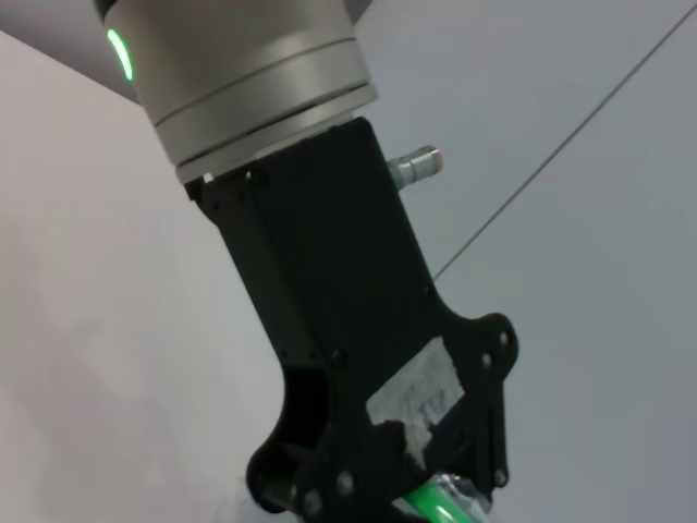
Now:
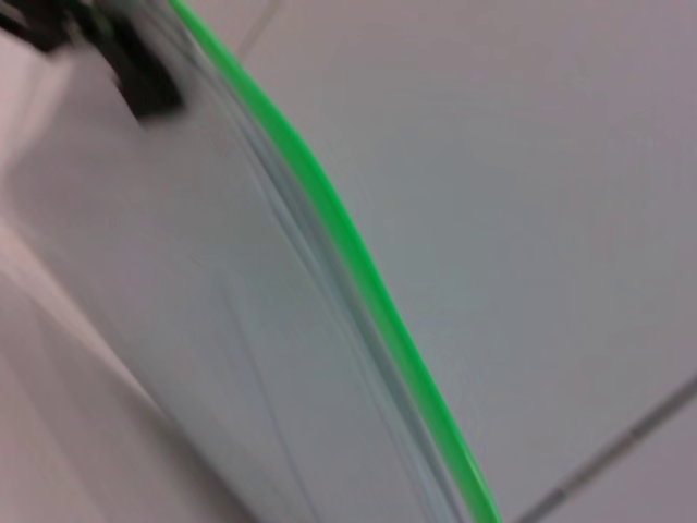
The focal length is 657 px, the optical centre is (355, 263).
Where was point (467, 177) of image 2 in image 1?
out of view
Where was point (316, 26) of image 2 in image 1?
[553, 263]
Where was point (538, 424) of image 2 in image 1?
out of view
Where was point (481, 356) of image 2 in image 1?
out of view
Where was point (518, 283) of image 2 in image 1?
out of view
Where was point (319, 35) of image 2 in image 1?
[556, 273]
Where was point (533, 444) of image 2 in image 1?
out of view
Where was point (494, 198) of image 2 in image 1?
out of view
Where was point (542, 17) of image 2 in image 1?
out of view
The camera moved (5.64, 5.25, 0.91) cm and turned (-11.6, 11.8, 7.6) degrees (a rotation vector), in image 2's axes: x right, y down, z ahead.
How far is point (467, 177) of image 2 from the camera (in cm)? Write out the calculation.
Same point in image 1: out of view, so can't triangulate
Depth by eye: about 33.3 cm
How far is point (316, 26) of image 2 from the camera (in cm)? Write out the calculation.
Same point in image 1: (553, 263)
Lens distortion: small
With the camera's turn undone = (553, 263) rotated by (11.6, -11.8, -7.6) degrees = (405, 114)
Shift in x = 405 - 316 = 89 px
Pixels from centre = 405 - 355 = 50 px
Depth = (focal length * move right - pixels from centre * move ahead) / shift = (657 * 5.64 - 50 * 0.91) / 89 = (3705.48 - 45.5) / 89 = 3659.98 / 89 = 41.1 cm
